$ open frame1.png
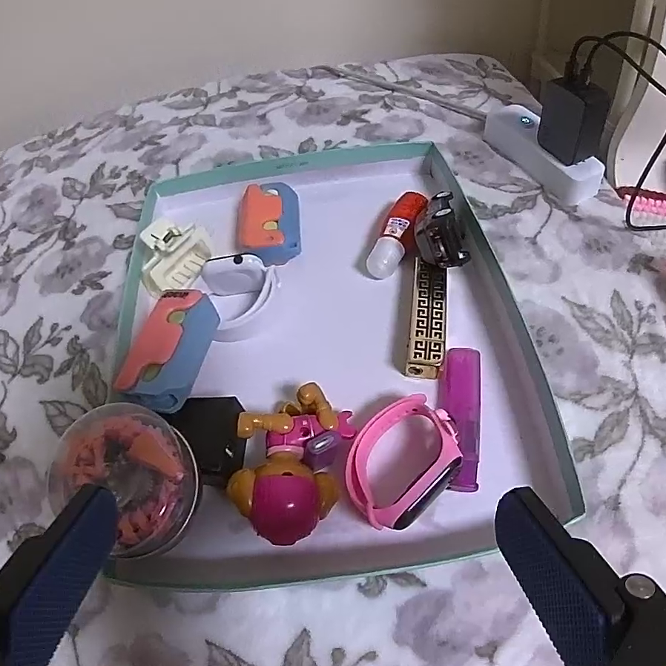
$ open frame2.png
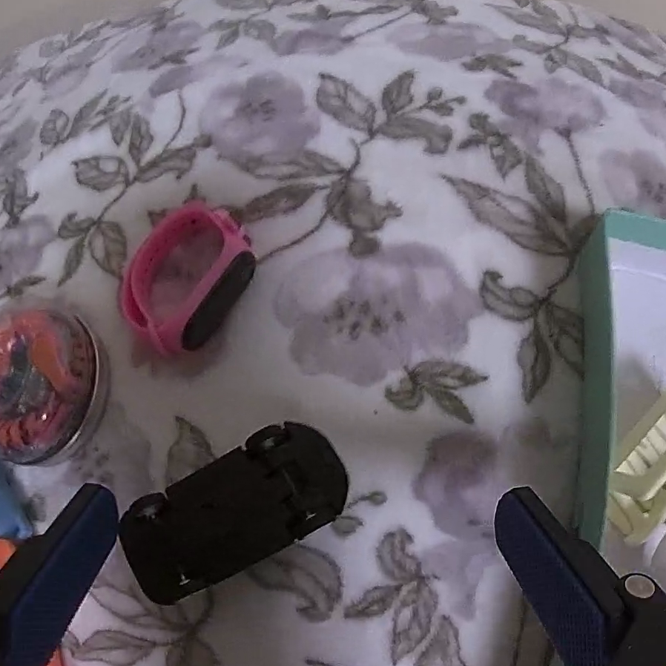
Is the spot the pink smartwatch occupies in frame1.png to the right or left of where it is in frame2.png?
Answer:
right
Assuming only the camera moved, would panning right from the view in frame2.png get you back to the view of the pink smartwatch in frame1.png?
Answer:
no
